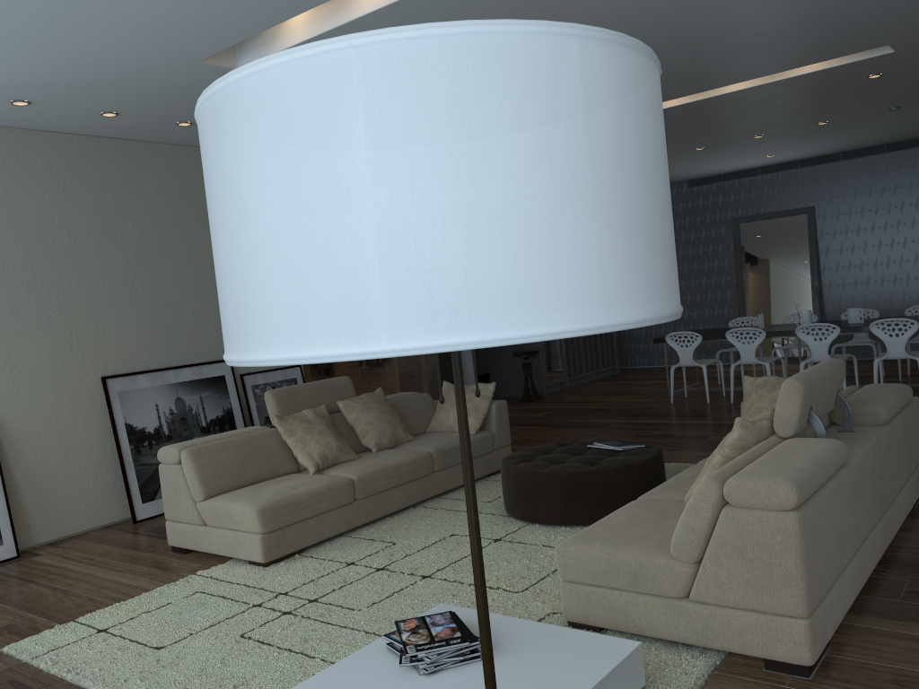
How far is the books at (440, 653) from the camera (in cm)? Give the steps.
Edges: (385, 645), (479, 652)
Physical span ≈ 33.5 cm
Span in the image = √((479 - 385)² + (652 - 645)²) = 94 px
Focal length ≈ 800 px
Distance = focal length · physical span / span in the image = 800 · 33.5 / 94 = 285.1 cm
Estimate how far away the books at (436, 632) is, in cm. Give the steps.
Edges: (402, 650), (477, 636)
Physical span ≈ 26.9 cm
Span in the image = √((477 - 402)² + (650 - 636)²) = 76 px
Distance = focal length · physical span / span in the image = 800 · 26.9 / 76 = 283.2 cm
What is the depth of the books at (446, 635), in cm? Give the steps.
Edges: (420, 617), (479, 645)
Physical span ≈ 23.1 cm
Span in the image = √((479 - 420)² + (645 - 617)²) = 65 px
Distance = focal length · physical span / span in the image = 800 · 23.1 / 65 = 284.3 cm
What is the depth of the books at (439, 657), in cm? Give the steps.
Edges: (387, 647), (480, 649)
Physical span ≈ 33.3 cm
Span in the image = √((480 - 387)² + (649 - 647)²) = 93 px
Distance = focal length · physical span / span in the image = 800 · 33.3 / 93 = 286.5 cm
